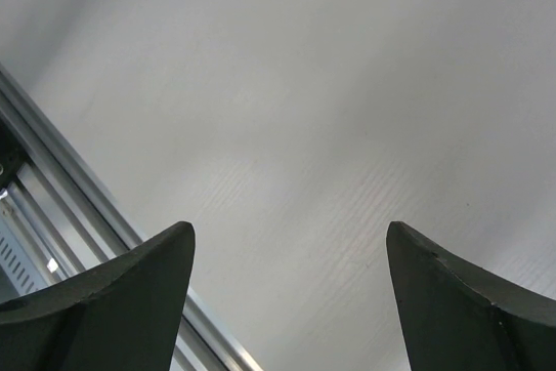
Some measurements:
lateral delta fingertips to the aluminium rail near [107, 224]
Reply in plain English. Just about 0.201 metres to the left.
In the approach direction, what's the distance between the fingertips and the aluminium rail near [107, 224]? Reply in plain English. 0.153 metres from the fingertips.
